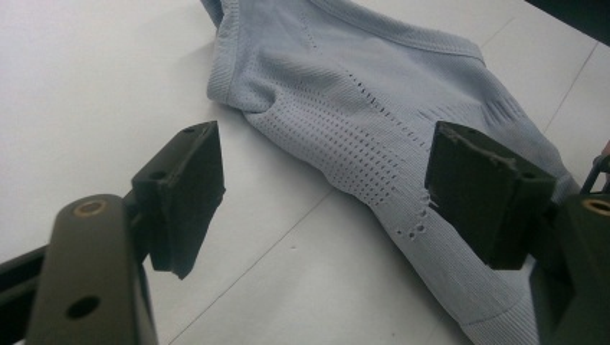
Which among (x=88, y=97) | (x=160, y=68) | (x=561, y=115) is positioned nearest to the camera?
(x=88, y=97)

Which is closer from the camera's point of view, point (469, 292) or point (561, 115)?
point (469, 292)

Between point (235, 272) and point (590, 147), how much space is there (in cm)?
32.2

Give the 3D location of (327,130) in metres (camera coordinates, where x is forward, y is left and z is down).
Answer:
(0.190, -0.014, -0.026)

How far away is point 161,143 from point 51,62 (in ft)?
0.322

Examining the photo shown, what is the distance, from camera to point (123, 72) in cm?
21.3

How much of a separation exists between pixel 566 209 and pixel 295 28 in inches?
8.40

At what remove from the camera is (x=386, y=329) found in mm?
163

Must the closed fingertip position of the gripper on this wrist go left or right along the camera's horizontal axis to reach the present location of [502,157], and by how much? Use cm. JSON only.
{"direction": "right", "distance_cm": 4.8}

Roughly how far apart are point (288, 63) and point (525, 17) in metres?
0.347

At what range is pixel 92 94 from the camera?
199mm

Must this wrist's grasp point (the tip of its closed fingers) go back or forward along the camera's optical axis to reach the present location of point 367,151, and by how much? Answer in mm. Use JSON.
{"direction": "forward", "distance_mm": 76}

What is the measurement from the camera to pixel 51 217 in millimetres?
157

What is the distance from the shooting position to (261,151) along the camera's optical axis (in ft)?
0.671

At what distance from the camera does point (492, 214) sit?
3.24 inches

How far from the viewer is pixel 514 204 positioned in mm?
77

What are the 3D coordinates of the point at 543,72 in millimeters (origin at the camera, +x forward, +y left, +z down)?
(324, -250, -105)

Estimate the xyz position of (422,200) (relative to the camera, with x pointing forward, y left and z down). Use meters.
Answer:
(0.169, -0.064, 0.015)

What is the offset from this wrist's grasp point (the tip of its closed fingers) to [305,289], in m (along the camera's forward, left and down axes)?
(0.057, 0.004, 0.067)

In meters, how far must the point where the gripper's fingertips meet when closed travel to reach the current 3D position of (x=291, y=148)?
0.092

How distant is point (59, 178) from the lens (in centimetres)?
16.8

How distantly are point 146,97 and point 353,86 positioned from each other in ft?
0.449

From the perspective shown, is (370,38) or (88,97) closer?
(88,97)

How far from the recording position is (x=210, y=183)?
9.9 centimetres

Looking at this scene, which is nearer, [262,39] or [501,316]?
[501,316]

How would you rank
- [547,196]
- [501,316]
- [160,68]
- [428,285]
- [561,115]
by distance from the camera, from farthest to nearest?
[561,115], [160,68], [428,285], [501,316], [547,196]
